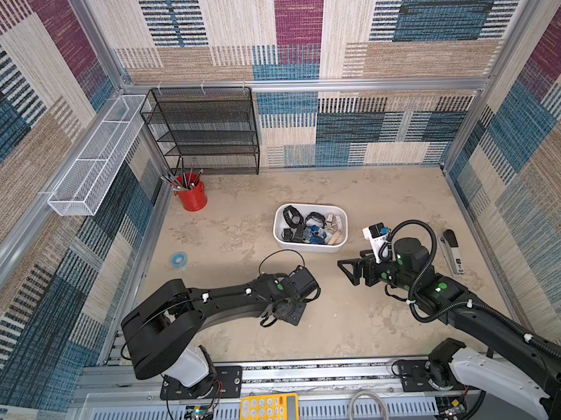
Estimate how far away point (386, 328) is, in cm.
83.6
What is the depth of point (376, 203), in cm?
112.7
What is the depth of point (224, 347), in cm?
80.8
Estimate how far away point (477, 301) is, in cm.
55.0
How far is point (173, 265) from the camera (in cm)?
95.3
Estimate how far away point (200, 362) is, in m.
0.60
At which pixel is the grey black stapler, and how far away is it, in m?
(448, 241), 0.954 m
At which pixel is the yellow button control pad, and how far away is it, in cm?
(289, 402), 71.1 cm
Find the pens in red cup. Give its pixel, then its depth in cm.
(185, 184), 107.0 cm
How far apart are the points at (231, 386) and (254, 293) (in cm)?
35.0
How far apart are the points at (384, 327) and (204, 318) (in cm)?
57.3
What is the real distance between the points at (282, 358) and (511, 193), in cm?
83.9
